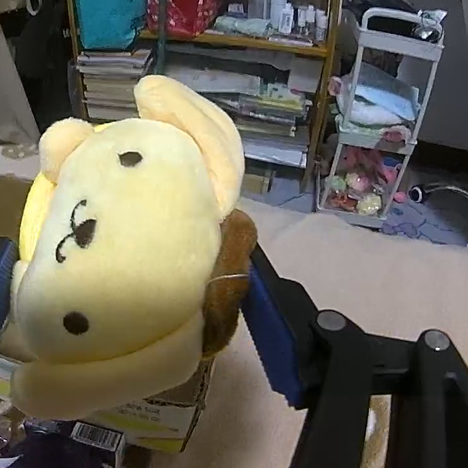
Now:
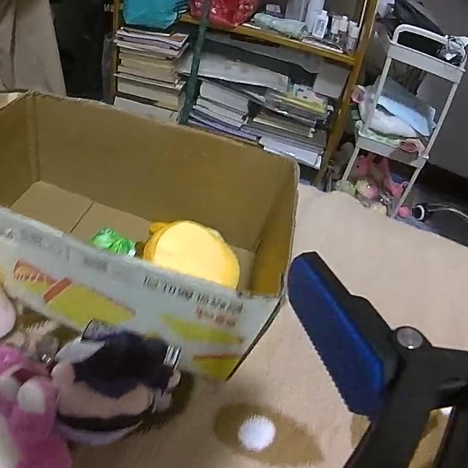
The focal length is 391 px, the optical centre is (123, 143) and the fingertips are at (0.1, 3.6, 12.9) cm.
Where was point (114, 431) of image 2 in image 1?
out of view
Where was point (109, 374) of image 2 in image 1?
out of view
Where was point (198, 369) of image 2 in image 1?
[147, 445]
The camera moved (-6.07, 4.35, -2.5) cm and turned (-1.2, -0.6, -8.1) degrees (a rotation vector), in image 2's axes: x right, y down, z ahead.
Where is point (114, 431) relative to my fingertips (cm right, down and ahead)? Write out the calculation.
Same point in image 1: out of view, so can't triangulate
Estimated depth ≈ 18.1 cm
Right of the camera ≈ -0.5 cm
Down from the camera ≈ 16.6 cm
Offset = (right, down, depth) − fingertips = (-0.5, 16.6, 18.1) − (0.1, 3.6, 12.9) = (-0.6, 13.0, 5.2) cm
Is that point where the fingertips would close? no
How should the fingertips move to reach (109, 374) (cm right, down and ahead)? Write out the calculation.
Same point in image 1: out of view, so can't triangulate
Estimated depth ≈ 16.7 cm
Right of the camera ≈ -0.7 cm
Down from the camera ≈ 11.3 cm
Offset = (right, down, depth) − fingertips = (-0.7, 11.3, 16.7) − (0.1, 3.6, 12.9) = (-0.8, 7.7, 3.8) cm
Is that point where the fingertips would close? no
